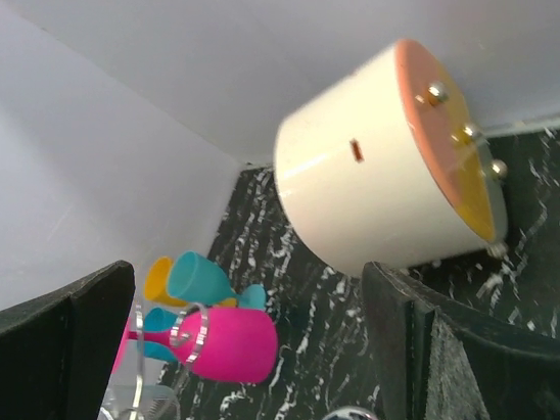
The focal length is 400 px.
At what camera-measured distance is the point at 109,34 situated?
72.6 cm

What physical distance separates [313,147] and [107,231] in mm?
581

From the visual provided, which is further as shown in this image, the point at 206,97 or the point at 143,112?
the point at 143,112

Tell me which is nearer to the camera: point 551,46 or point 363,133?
point 363,133

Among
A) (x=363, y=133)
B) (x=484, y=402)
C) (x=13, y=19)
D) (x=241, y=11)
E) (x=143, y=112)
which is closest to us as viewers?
(x=484, y=402)

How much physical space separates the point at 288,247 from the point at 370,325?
0.632 meters

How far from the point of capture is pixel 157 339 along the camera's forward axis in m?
0.391

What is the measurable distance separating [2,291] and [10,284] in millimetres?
18

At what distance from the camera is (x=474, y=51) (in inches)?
19.82

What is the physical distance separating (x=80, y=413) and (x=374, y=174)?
1.067 feet

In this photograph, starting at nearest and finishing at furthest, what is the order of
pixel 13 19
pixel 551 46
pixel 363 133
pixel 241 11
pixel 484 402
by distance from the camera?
pixel 484 402, pixel 363 133, pixel 551 46, pixel 241 11, pixel 13 19

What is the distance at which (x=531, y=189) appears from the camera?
0.504 meters

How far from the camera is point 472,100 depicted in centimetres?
57.3

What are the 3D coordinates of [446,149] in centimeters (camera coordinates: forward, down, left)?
(38.2, -5.6, -15.6)

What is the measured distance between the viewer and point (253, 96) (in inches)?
29.81

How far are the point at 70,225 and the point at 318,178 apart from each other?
0.595 m

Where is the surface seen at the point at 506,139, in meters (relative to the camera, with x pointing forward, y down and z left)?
(0.560, -0.097, -0.311)

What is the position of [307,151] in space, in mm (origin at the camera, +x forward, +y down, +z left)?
(436, -62, -29)

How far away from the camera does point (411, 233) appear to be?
40.2 cm

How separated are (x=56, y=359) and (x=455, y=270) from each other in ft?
1.698

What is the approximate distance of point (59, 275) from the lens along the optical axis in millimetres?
778

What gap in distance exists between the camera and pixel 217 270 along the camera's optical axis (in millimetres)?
689
